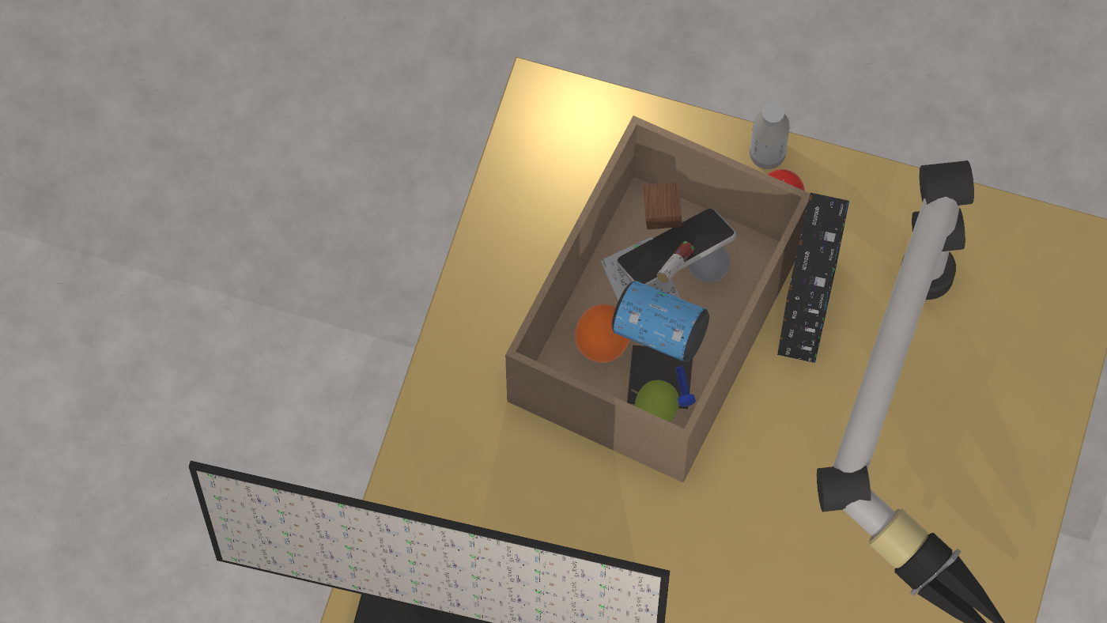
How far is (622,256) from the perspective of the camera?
4479mm

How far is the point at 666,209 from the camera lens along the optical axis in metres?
4.451

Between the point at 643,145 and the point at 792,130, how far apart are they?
3.416ft

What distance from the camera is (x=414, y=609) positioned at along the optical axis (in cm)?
437.1

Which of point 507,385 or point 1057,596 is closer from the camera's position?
point 507,385

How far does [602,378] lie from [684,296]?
16.2cm

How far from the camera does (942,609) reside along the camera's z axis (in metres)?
4.286

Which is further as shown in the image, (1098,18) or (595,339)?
(1098,18)

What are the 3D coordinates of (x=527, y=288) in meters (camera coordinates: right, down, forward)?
(-0.035, -0.032, 4.553)

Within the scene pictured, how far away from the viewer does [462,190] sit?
17.947 feet

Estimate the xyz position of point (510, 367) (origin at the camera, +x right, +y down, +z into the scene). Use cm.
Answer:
(-5.6, 7.2, 436.6)

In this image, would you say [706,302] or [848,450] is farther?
[706,302]

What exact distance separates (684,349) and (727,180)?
26.2 centimetres

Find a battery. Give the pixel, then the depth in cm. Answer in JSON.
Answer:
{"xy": [675, 262], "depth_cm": 441.8}

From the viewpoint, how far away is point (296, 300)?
5397 millimetres

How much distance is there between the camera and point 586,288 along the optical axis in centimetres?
454.9

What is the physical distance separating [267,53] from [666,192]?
129.7 cm

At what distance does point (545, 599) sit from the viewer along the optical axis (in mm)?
4127
